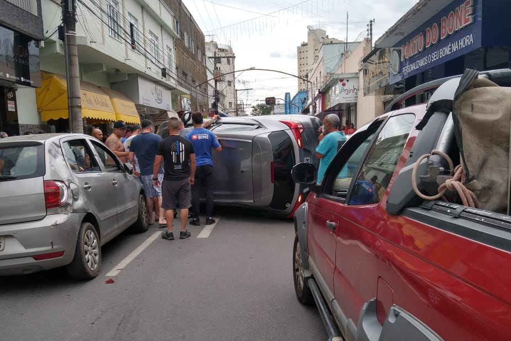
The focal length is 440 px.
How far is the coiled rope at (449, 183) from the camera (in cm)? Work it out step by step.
Opposite edges: (414, 192), (473, 192)
True size ≈ 24.0 cm
Size in pixels = 473 − 414 = 59 px
Distance = focal length × true size / size in pixels = 440 × 24.0 / 59 = 179.0 cm
